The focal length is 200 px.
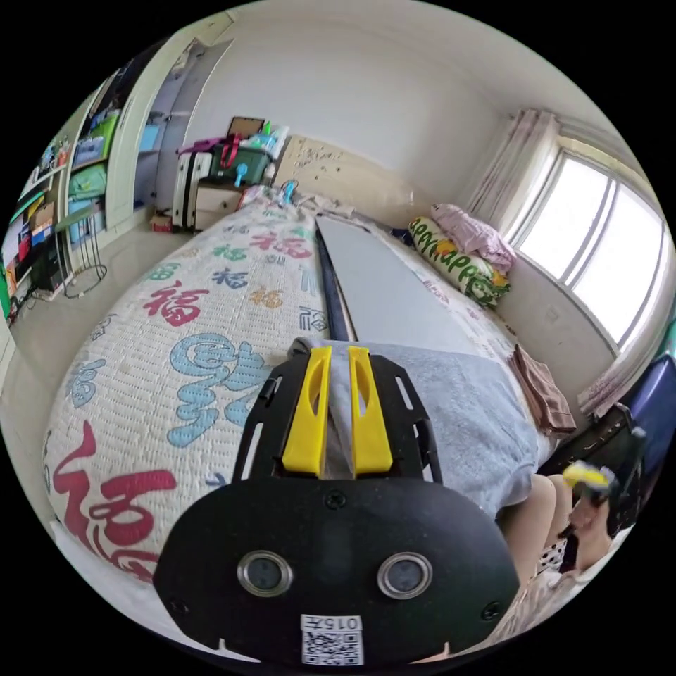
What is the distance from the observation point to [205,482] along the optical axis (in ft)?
0.544

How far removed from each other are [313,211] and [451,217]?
1310mm

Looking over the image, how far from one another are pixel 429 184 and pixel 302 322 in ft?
8.936

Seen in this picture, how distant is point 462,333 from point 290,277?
65.7 centimetres

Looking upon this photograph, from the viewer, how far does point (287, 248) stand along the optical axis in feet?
2.272

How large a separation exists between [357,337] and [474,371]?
0.338 m

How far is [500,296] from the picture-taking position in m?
1.573

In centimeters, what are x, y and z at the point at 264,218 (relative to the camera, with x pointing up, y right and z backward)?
(68.9, -41.3, -90.9)

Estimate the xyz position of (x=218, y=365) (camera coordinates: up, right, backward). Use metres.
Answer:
(-0.034, -0.195, -0.283)

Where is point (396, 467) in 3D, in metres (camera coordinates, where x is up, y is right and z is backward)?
(-0.043, 0.020, -0.061)

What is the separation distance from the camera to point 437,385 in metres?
0.361

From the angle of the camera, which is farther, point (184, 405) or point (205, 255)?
point (205, 255)

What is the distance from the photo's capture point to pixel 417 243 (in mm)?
1850

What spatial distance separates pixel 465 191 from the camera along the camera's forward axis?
1.791m

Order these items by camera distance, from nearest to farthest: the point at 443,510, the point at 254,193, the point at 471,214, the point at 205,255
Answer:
1. the point at 443,510
2. the point at 205,255
3. the point at 254,193
4. the point at 471,214

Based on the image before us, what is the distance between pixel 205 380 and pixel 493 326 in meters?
1.668

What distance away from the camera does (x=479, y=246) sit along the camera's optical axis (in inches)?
50.32

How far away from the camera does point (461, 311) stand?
3.270 ft

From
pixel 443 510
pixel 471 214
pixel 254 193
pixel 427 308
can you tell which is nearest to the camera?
pixel 443 510

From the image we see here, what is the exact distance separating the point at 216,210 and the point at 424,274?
1.875 metres

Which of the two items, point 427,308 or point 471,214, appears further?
point 471,214

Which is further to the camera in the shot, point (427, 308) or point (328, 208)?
point (328, 208)

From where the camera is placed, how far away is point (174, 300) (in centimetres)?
32.3
